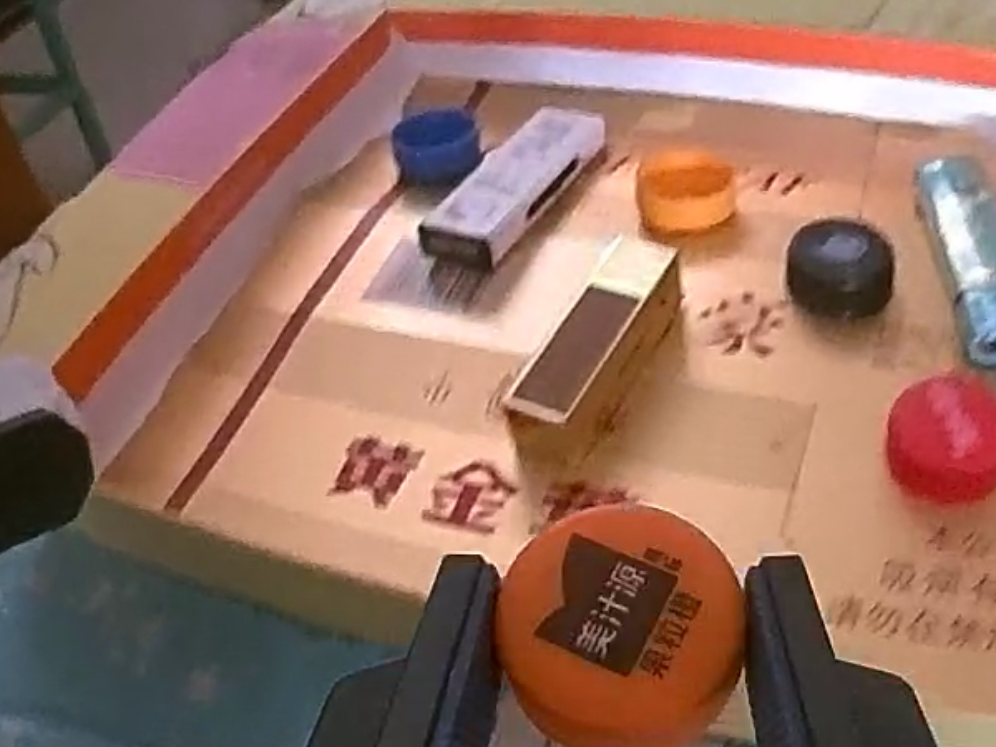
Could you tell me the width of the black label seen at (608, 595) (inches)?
0.5 in
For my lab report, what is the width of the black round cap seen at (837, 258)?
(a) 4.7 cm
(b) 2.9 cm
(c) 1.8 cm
(b)
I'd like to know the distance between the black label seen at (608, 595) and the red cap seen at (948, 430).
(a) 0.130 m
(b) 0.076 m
(a)
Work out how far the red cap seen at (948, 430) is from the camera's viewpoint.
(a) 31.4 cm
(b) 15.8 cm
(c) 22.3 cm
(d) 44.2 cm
(c)
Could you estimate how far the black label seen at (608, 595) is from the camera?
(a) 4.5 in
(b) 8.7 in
(a)
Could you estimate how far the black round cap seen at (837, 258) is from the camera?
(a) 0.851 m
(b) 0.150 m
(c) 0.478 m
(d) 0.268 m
(d)
